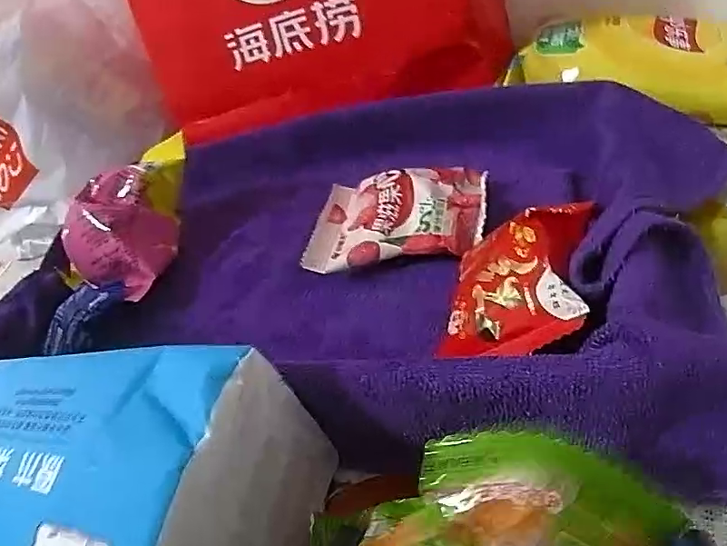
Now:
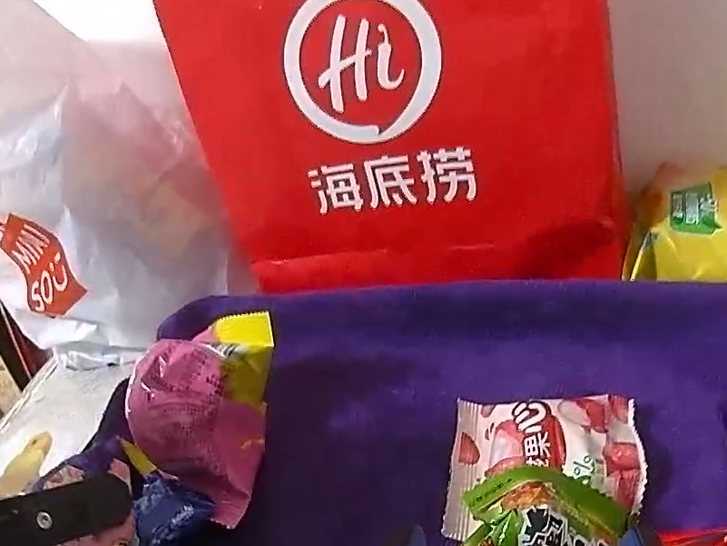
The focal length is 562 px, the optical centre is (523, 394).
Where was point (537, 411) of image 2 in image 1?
[394, 173]
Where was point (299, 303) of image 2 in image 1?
[215, 144]
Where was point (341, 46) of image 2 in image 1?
out of view
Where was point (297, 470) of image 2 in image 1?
[201, 266]
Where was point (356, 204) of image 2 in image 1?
[264, 57]
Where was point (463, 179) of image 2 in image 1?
[349, 20]
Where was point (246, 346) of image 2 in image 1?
[162, 161]
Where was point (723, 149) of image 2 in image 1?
[604, 1]
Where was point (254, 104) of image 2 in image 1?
out of view
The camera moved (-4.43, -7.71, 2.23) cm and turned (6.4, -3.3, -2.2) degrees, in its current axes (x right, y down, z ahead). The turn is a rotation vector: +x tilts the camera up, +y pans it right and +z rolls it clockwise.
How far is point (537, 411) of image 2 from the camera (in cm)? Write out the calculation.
In image 1: (394, 173)
Lens distortion: too large to triangulate
Depth by eye ≈ 21.5 cm
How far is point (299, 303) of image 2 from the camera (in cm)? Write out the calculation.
In image 1: (215, 144)
Lens distortion: too large to triangulate
Depth by eye ≈ 29.4 cm
